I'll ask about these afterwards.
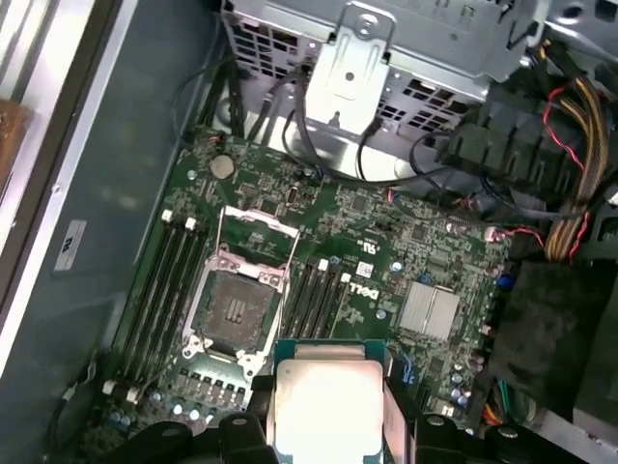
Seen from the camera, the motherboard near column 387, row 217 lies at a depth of 34.0 centimeters.
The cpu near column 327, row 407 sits 15.0 centimeters from the camera.
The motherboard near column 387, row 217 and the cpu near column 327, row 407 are 21.7 centimeters apart.
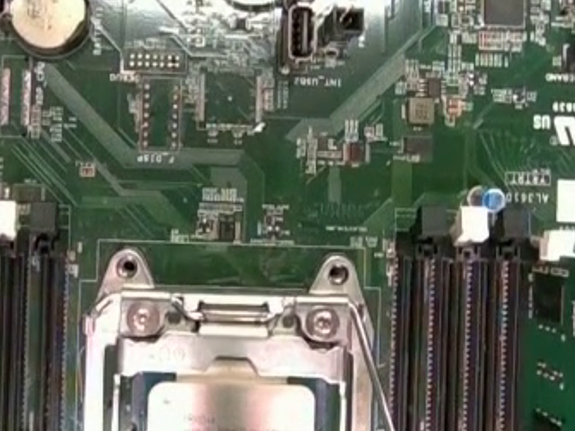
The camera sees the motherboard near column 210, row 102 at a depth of 18.0 centimeters.
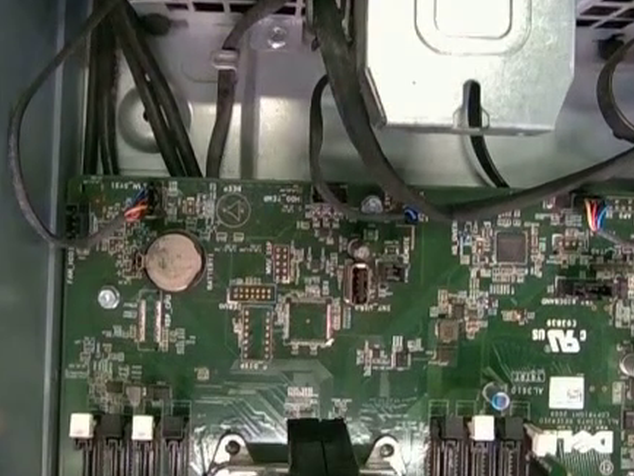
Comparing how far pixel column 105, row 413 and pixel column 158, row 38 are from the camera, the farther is pixel column 158, row 38.
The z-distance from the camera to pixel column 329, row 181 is 21.2 centimeters.
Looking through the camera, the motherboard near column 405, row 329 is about 21.6 centimeters away.
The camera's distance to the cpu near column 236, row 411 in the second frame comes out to 17.4 centimeters.
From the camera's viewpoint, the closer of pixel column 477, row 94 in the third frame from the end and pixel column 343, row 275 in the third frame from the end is pixel column 477, row 94 in the third frame from the end.
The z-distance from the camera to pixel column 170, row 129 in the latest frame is 21.6 centimeters.
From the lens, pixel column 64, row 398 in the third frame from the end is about 27.7 centimeters away.
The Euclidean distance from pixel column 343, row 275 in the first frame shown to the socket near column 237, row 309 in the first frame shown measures 9.5 centimeters.
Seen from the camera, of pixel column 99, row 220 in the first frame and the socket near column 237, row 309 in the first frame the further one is the socket near column 237, row 309 in the first frame.
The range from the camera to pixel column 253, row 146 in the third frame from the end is 33.6 centimeters.
